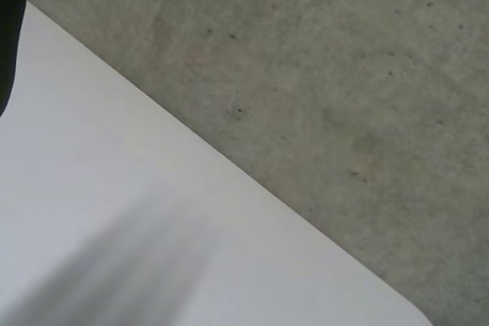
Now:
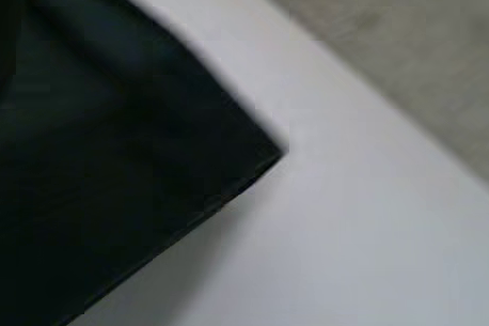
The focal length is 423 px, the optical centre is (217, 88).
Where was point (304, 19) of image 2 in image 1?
[181, 113]
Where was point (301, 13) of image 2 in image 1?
[178, 107]
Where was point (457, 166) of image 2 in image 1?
[323, 239]
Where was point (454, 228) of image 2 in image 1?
[320, 304]
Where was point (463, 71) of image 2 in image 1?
[319, 155]
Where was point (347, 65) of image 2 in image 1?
[223, 154]
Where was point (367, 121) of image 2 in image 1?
[240, 210]
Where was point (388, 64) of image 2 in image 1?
[257, 152]
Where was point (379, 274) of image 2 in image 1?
out of view
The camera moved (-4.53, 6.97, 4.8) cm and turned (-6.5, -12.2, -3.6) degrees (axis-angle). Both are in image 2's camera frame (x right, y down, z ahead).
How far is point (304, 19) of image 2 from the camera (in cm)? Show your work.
In image 1: (181, 113)
Lens distortion: small
Corrected for the turn = (181, 113) rotated by (6.5, 12.2, 3.6) degrees = (272, 65)
Parallax in y = 65 − 19 = 46 px
Pixels from centre = 65 − 88 = -23 px
Depth = (focal length × move down − pixels from centre × move ahead) ÷ parallax = (423 × 6.97 − (-23) × 4.8) ÷ 46 = (2948.31 − (-110.4)) ÷ 46 = 3058.71 ÷ 46 = 66.5 cm
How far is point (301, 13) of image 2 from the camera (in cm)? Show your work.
In image 1: (178, 107)
Lens distortion: small
Corrected for the turn = (178, 107) rotated by (6.5, 12.2, 3.6) degrees = (269, 59)
Parallax in y = 59 − 13 = 46 px
Pixels from centre = 59 − 88 = -29 px
Depth = (focal length × move down − pixels from centre × move ahead) ÷ parallax = (423 × 6.97 − (-29) × 4.8) ÷ 46 = (2948.31 − (-139.2)) ÷ 46 = 3087.51 ÷ 46 = 67.1 cm
